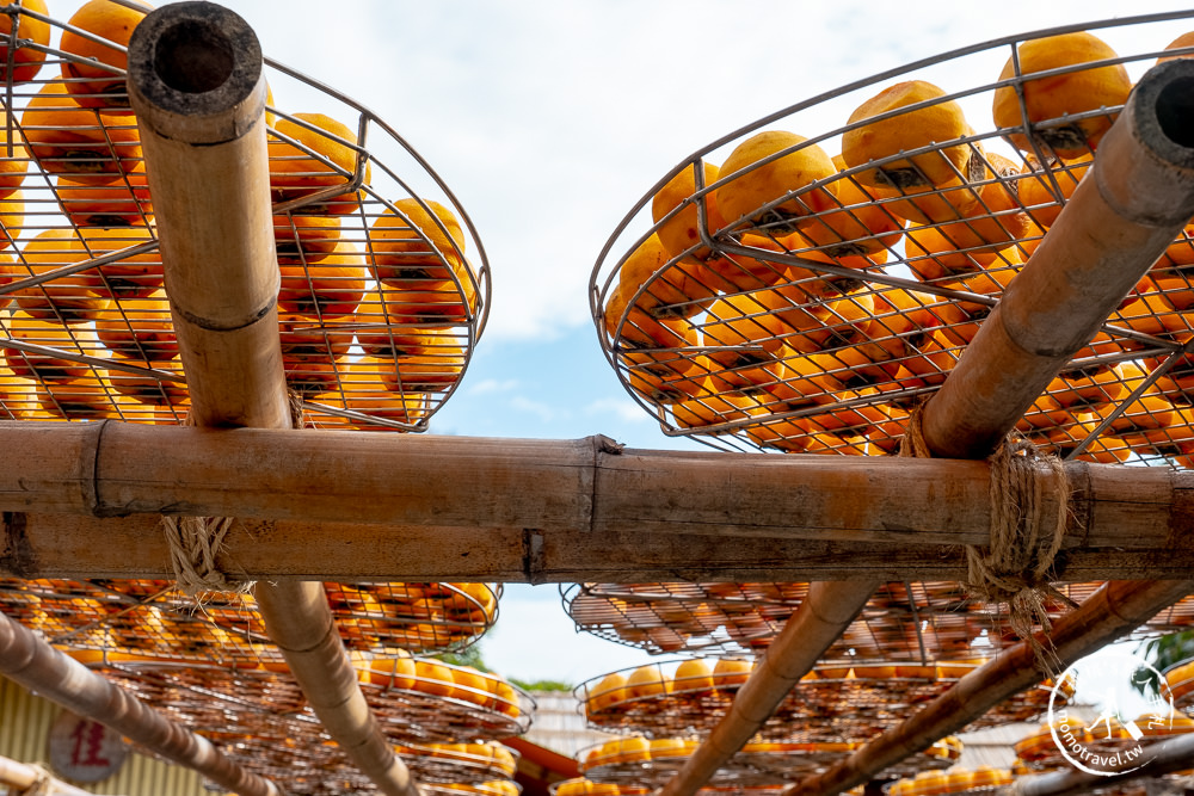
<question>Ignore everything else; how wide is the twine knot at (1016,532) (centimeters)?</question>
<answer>10</answer>
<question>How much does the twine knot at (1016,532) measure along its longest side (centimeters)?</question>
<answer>22</answer>
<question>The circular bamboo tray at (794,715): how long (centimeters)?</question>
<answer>88</answer>
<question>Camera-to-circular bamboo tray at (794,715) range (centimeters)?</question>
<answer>310</answer>
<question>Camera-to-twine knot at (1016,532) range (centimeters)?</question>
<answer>158</answer>
